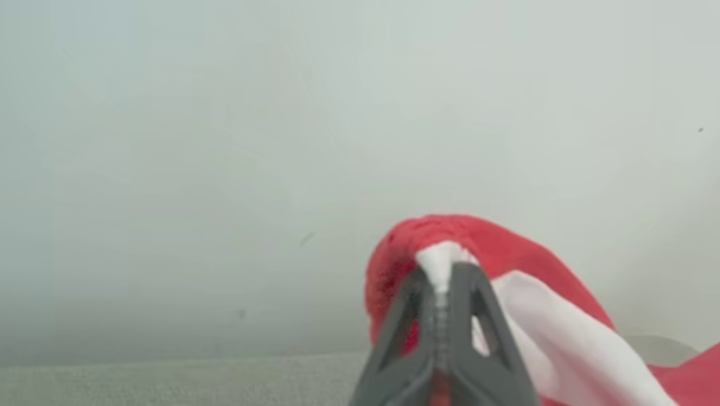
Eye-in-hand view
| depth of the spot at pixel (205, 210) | 434 mm |
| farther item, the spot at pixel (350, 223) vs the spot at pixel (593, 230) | The spot at pixel (593, 230) |
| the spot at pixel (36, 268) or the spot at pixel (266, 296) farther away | The spot at pixel (266, 296) |
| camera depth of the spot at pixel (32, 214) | 388 mm |
